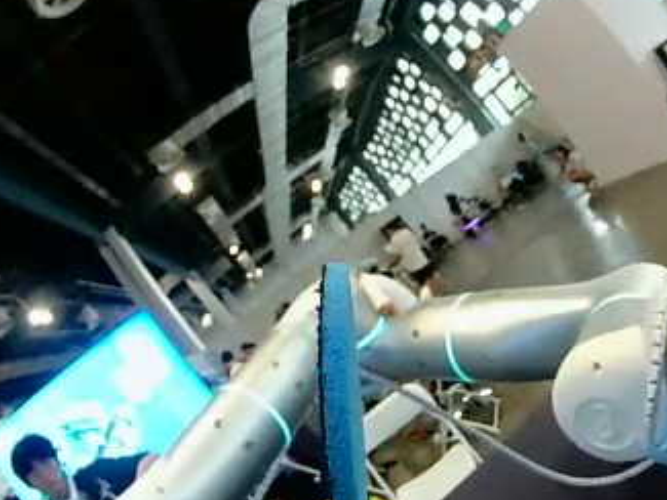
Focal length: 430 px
The estimated depth of pixel (122, 294) from the camera is 6.44 m.
The picture puts pixel (501, 167) at a depth of 7.20 m.
The distance from the camera to pixel (152, 146) is 5.90 m.
The distance of pixel (152, 146) from pixel (501, 167) is about 5.71 m.
Depth comparison of pixel (66, 341) and pixel (456, 87): the farther is pixel (456, 87).
